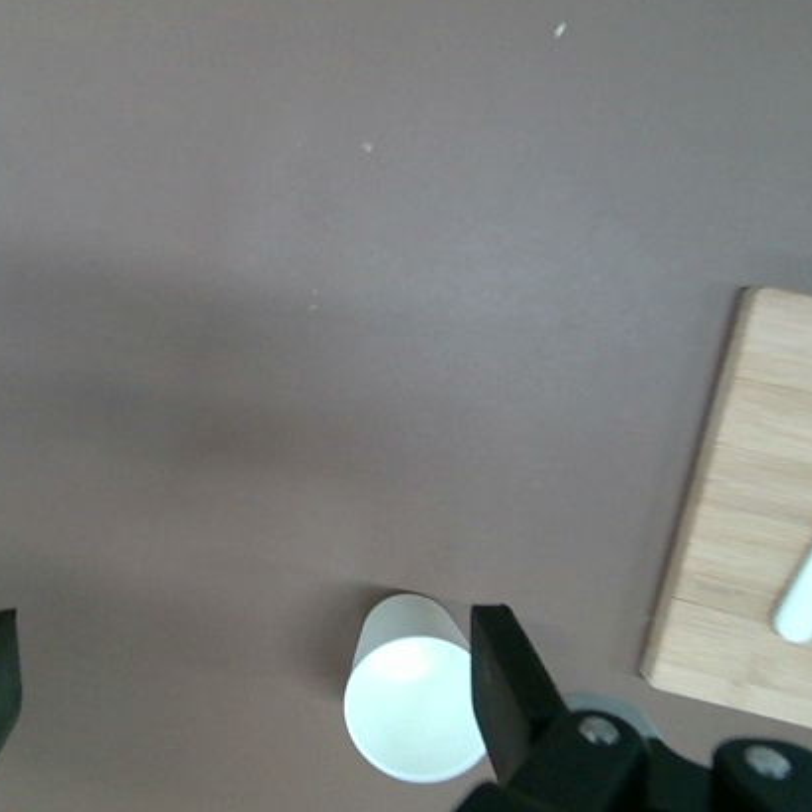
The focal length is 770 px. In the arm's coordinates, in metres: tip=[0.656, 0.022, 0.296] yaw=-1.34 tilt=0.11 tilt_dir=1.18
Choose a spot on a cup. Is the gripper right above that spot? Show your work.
Cup: at (410, 713)
Going straight down, the gripper lands at: (317, 414)
Error right in the image ≈ 0.053 m
Error up in the image ≈ -0.160 m
Image right, in the arm's axes = (cos(yaw), sin(yaw)) = (cos(-1.34), sin(-1.34)) = (0.229, -0.973)
Image up, in the arm's axes = (-sin(yaw), cos(yaw)) = (0.973, 0.229)
Move = error right × image right + error up × image up = 0.053 × (0.229, -0.973) + (-0.160) × (0.973, 0.229) = (-0.144, -0.088) m
New position = tip + move = (0.656, 0.022) + (-0.144, -0.088) = (0.512, -0.066) m
Distance to move = √((-0.144)² + (-0.088)²) = 0.169 m
Lined up (within 0.02 m)? 0.169 ≥ 0.02, so no
